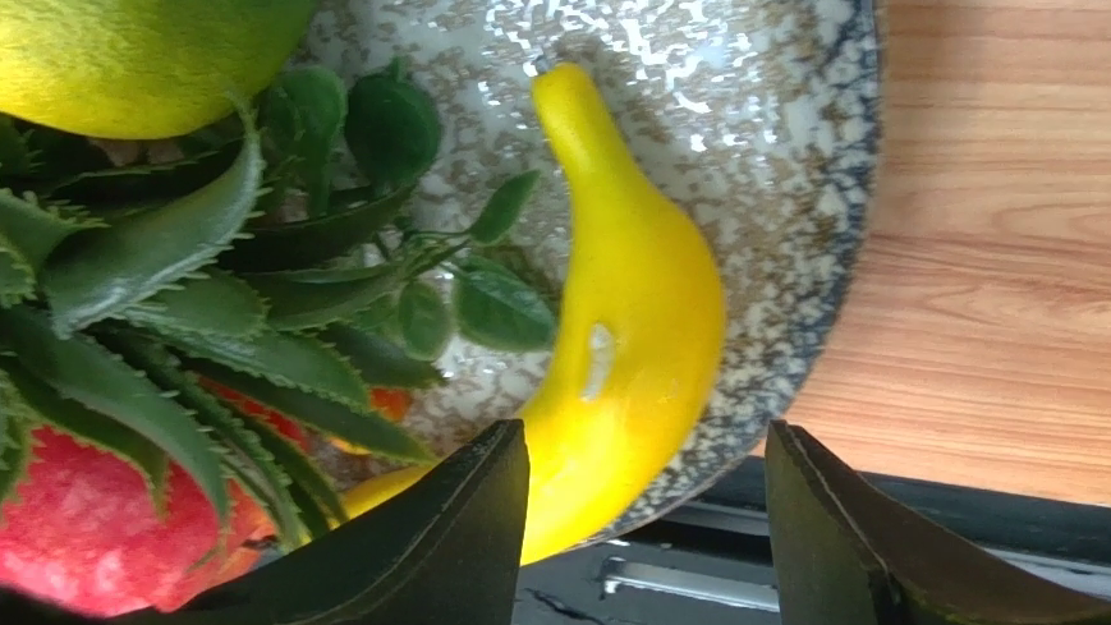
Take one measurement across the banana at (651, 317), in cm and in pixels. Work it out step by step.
True span ≈ 3.2 cm
Edges: (562, 314), (725, 320)
Span in pixels = √((725 - 562)² + (320 - 314)²) = 163 px
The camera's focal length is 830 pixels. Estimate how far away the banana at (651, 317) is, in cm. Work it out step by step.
Depth = focal length × true span / span in pixels = 830 × 3.2 / 163 = 16.3 cm
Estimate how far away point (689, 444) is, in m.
0.20
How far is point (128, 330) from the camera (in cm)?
13.7
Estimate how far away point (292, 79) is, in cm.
15.3
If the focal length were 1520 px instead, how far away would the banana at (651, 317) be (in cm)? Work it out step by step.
Depth = focal length × true span / span in pixels = 1520 × 3.2 / 163 = 29.8 cm
